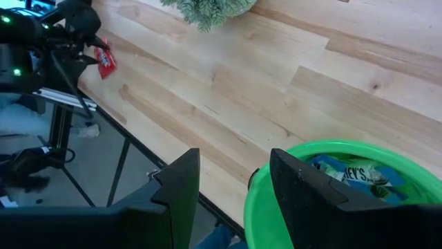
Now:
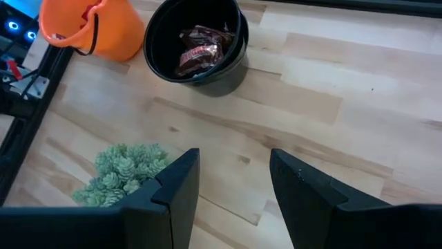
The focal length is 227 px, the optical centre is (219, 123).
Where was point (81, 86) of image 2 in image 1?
out of view
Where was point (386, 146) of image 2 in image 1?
out of view
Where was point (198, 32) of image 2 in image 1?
out of view
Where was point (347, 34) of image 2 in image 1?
out of view
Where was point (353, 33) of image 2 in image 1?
out of view
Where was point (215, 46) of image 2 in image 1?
out of view
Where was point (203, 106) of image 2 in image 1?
out of view
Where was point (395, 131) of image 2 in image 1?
out of view
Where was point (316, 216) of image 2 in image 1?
on the gripper
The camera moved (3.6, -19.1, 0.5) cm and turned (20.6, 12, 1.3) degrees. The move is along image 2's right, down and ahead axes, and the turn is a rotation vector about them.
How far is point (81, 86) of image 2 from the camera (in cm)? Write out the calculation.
In image 1: out of view, so can't triangulate
Depth by eye: about 53.1 cm
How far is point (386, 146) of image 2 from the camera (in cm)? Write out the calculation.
In image 1: out of view, so can't triangulate
Depth by eye: about 29.4 cm
